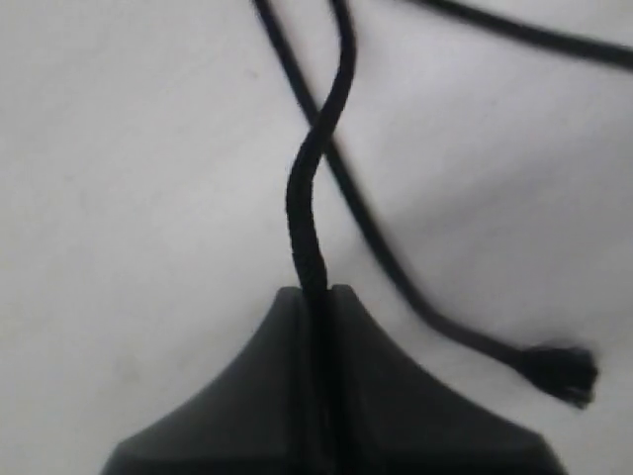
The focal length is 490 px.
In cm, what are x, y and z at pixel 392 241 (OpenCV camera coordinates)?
(3.2, 1.1, 20.4)

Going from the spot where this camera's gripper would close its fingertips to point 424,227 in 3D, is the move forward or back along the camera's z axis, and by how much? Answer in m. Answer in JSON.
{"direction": "forward", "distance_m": 0.080}

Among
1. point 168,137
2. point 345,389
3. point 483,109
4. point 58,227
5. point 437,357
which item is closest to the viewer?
point 345,389

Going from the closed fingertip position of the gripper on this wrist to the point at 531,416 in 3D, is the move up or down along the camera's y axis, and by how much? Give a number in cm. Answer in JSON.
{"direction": "down", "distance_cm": 4.9}

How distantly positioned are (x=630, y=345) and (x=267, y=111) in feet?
0.557

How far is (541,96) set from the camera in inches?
7.05

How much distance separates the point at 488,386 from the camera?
20.2cm

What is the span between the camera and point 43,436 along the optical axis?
0.943 ft

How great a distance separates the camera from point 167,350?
0.818 feet

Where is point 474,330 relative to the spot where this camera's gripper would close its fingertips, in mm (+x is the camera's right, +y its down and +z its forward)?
(63, 15, 80)

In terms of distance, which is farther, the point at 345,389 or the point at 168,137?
the point at 168,137

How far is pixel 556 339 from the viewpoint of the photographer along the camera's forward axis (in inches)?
7.52

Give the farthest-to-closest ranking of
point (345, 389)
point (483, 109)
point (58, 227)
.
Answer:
point (58, 227) > point (483, 109) > point (345, 389)

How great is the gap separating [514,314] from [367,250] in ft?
0.207

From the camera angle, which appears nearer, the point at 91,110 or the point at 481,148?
the point at 481,148

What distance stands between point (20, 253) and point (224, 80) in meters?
0.154

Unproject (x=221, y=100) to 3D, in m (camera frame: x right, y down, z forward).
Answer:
(-0.042, -0.051, 0.218)

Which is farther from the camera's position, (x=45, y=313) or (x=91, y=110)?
(x=45, y=313)

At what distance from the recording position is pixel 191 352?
24.5 cm

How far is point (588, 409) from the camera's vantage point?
0.628 ft

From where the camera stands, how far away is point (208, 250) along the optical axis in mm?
233

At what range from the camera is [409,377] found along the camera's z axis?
0.247 ft

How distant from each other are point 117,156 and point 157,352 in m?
0.101

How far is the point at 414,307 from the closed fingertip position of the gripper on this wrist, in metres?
0.094

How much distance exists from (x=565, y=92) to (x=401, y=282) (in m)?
0.094

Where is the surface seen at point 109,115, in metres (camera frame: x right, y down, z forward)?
(-0.099, -0.048, 0.237)

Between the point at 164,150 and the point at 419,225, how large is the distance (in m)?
0.123
